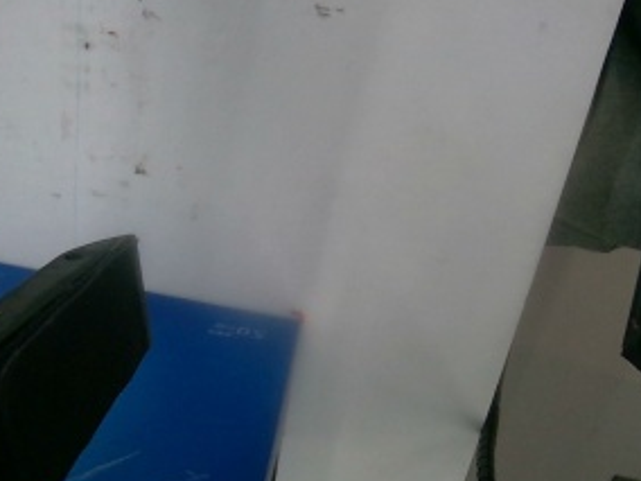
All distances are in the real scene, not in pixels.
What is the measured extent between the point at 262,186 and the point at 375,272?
90 mm

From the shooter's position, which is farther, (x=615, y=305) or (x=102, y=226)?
(x=615, y=305)

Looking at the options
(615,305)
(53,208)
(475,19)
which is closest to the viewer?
(475,19)

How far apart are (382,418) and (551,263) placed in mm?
787

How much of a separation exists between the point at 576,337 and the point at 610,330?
75 millimetres

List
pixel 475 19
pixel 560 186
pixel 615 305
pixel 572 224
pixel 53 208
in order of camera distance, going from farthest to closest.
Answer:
pixel 615 305 → pixel 572 224 → pixel 53 208 → pixel 560 186 → pixel 475 19

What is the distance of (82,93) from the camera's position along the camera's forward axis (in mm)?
289

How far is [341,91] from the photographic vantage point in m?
0.281

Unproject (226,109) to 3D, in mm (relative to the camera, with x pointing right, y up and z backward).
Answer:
(-55, 77, -287)

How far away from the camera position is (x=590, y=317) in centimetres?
103.8

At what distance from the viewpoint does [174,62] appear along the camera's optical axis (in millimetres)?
281

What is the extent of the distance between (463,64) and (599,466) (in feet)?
4.170

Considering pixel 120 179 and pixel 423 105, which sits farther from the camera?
pixel 120 179

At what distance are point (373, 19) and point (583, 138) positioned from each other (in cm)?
22.3

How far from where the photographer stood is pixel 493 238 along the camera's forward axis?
0.992 ft

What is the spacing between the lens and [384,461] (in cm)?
35.8

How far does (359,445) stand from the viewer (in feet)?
1.166

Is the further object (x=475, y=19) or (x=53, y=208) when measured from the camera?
(x=53, y=208)

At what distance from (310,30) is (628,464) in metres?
1.360

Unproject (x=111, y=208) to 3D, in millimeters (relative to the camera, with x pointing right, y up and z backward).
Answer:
(-131, 20, -310)

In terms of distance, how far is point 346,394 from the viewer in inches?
13.48

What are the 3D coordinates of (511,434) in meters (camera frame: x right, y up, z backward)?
(0.453, -0.460, -1.146)

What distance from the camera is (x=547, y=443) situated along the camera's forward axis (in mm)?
1156
